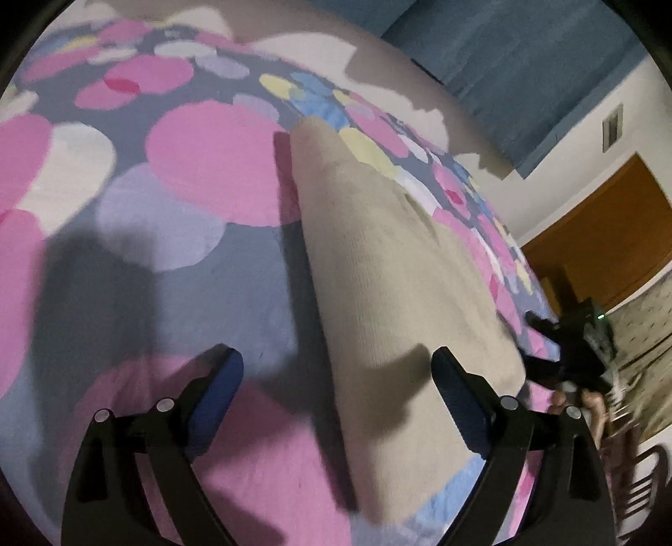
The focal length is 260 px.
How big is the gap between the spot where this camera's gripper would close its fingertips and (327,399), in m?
0.027

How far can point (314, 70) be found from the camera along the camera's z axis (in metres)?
0.457

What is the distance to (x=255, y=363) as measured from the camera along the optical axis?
0.362 feet

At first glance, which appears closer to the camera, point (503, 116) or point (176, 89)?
point (176, 89)

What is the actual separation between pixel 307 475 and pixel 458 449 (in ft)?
0.296

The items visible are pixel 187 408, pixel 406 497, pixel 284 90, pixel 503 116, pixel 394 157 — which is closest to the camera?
pixel 187 408

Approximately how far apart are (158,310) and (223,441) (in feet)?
0.209

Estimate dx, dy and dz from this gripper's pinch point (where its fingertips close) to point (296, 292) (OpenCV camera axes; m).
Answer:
(-0.023, -0.028, 0.014)

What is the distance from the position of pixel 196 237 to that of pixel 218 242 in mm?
13

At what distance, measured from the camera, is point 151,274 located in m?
0.100

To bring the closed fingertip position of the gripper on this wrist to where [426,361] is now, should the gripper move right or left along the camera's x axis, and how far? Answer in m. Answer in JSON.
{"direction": "right", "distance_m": 0.043}

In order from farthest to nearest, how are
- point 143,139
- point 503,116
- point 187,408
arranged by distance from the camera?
point 503,116
point 143,139
point 187,408

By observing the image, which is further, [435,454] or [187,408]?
[435,454]

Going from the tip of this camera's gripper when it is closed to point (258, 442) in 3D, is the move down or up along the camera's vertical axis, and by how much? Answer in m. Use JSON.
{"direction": "down", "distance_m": 0.033}

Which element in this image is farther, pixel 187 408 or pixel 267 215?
pixel 267 215

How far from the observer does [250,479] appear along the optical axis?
77 mm

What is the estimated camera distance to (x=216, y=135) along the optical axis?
17.5 cm

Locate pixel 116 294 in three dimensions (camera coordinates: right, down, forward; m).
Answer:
(-0.099, 0.006, 0.084)

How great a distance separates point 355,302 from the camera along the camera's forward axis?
0.121 meters

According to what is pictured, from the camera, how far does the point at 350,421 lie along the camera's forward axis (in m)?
0.105

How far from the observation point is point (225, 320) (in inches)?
4.43

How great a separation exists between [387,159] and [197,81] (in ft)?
0.953

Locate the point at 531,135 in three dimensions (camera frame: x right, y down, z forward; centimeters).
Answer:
(72.8, -54.5, 63.3)

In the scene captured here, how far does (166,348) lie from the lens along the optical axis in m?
0.089

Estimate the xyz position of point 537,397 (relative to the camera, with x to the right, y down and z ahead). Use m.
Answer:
(0.318, 0.184, 0.283)

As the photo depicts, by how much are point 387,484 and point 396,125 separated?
64.8cm

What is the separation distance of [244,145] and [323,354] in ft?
0.589
